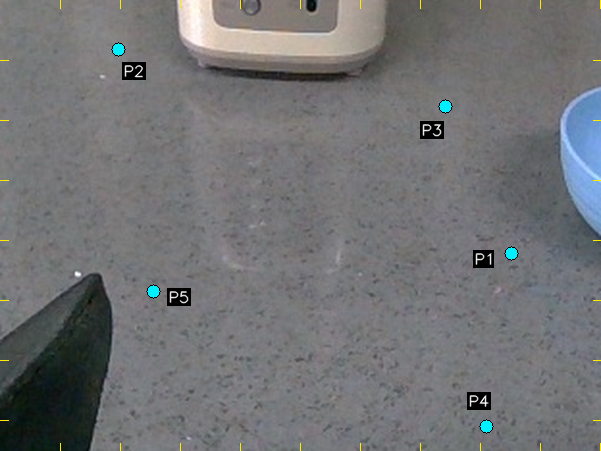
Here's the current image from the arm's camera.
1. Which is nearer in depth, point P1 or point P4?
Point P4.
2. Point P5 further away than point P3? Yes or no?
No.
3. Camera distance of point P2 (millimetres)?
About 591 millimeters.
